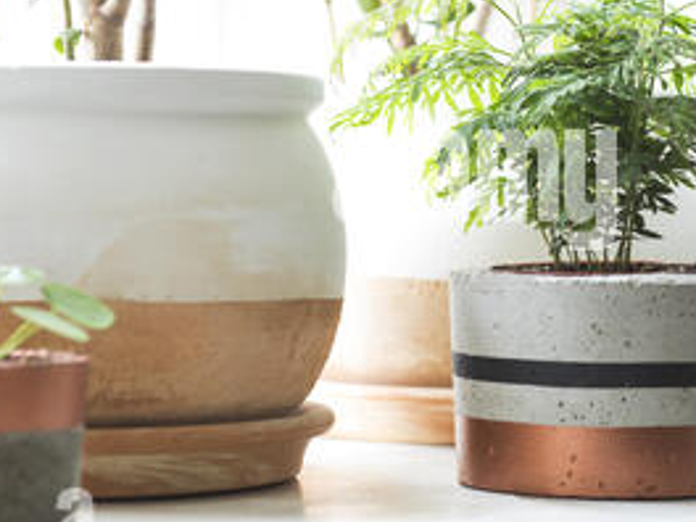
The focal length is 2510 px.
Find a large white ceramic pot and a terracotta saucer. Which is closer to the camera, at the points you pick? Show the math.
Large white ceramic pot: at (420, 270), depth: about 126.7 cm
Terracotta saucer: at (199, 454), depth: about 108.6 cm
Compare the depths: 108.6 < 126.7
Closer to the camera: terracotta saucer
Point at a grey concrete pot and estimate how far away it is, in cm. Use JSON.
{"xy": [605, 380], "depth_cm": 107.4}
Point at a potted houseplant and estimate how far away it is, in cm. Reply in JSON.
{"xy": [591, 196], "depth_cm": 110.8}
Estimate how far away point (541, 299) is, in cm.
107.9
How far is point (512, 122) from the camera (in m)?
1.094
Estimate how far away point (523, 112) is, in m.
1.091
